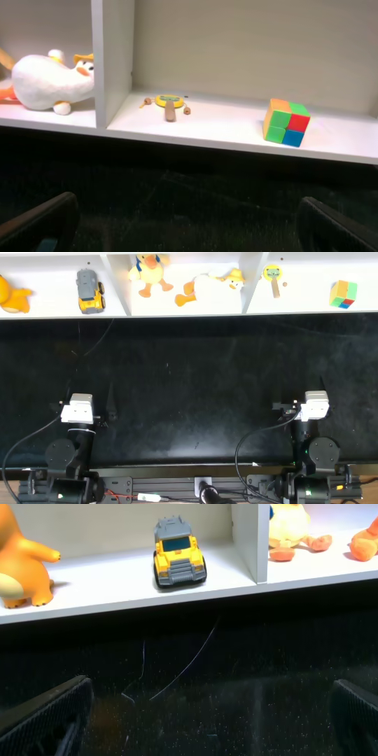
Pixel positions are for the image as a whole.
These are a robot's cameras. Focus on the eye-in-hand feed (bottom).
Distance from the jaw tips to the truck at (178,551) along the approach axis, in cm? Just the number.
22.1
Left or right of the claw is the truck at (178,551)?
left
